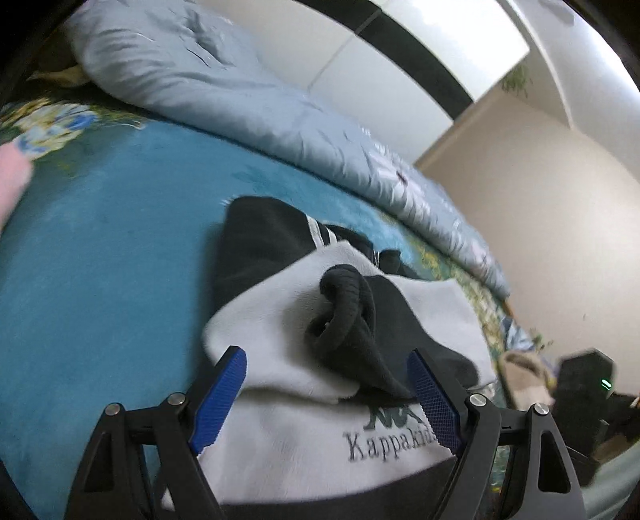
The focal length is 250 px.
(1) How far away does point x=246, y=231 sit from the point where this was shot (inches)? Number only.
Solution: 7.4
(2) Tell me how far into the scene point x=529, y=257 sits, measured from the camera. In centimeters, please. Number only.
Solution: 173.3
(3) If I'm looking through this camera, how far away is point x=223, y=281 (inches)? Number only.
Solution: 6.4
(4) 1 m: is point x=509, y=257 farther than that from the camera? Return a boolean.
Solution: true
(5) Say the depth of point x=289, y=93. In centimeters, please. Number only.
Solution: 46.9
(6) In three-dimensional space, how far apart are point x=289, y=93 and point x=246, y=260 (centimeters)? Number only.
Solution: 53.3
